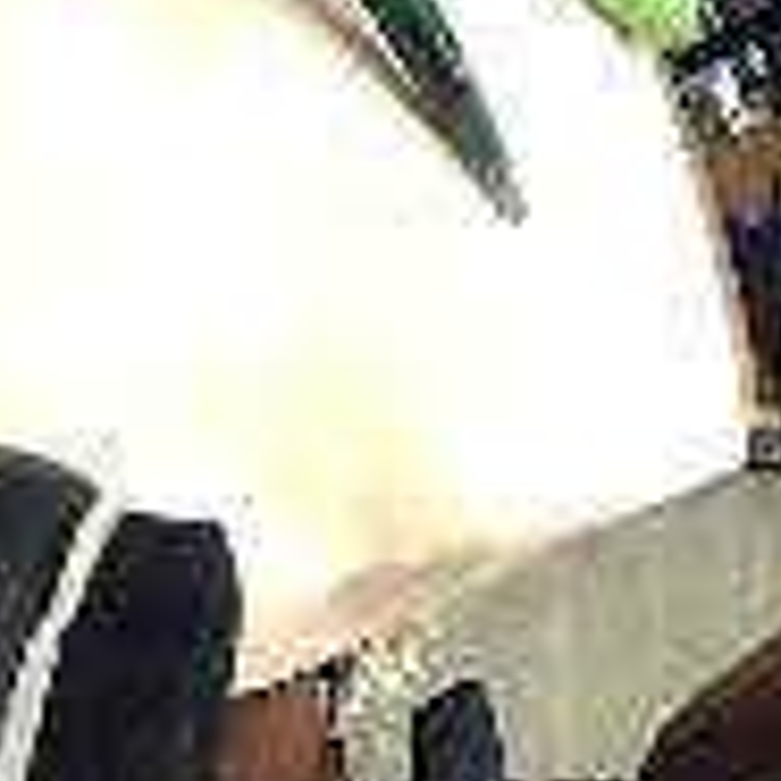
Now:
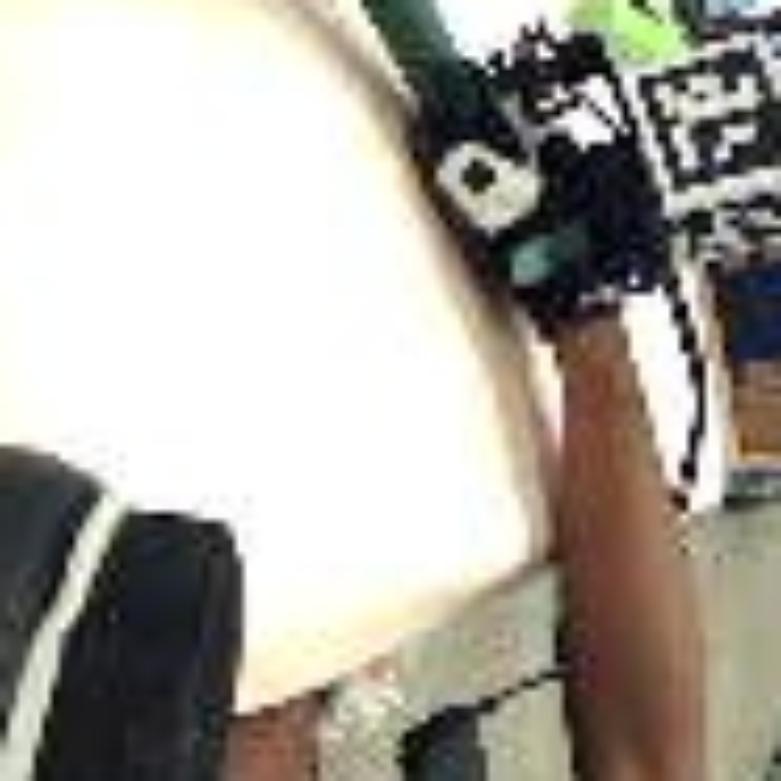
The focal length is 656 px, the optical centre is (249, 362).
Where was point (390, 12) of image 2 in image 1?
out of view
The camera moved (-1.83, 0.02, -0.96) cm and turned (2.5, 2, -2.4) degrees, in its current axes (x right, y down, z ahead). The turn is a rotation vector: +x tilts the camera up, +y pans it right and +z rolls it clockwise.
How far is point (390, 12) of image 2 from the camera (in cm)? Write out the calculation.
Match in image 1: out of view, so can't triangulate
Depth by eye ≈ 30.6 cm
